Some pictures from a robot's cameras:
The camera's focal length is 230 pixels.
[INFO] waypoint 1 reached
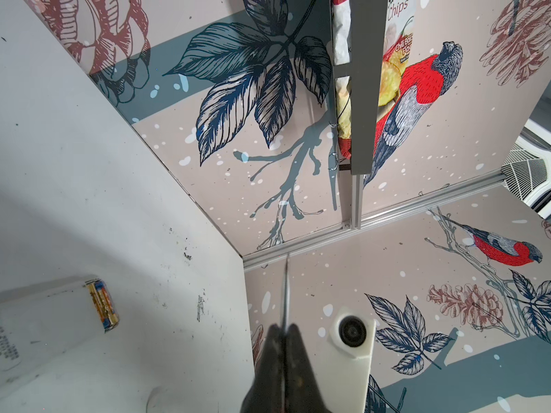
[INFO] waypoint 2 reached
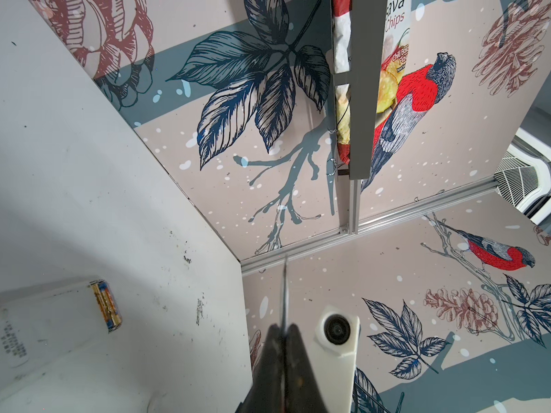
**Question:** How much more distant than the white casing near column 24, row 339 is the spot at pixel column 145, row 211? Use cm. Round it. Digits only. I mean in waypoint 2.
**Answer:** 20

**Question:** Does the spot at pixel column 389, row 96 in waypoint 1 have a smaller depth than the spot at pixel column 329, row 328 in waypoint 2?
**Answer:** no

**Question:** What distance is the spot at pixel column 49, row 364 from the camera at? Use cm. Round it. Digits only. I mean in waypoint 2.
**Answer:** 17

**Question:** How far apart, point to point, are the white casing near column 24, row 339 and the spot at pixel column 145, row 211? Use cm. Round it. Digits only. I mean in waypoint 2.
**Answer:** 22

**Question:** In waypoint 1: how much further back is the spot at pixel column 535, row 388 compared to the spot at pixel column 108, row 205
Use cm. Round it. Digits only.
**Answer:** 20

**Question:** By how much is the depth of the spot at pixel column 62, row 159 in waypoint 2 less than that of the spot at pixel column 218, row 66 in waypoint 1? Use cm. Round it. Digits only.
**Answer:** 15

